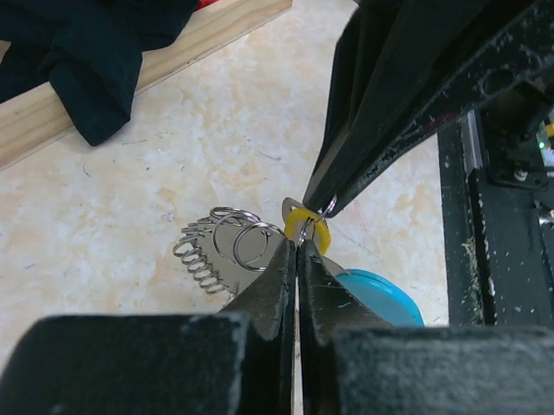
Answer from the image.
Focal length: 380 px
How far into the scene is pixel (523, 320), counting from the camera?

33.1 cm

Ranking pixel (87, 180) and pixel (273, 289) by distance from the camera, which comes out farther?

pixel (87, 180)

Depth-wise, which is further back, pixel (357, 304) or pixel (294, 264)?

pixel (294, 264)

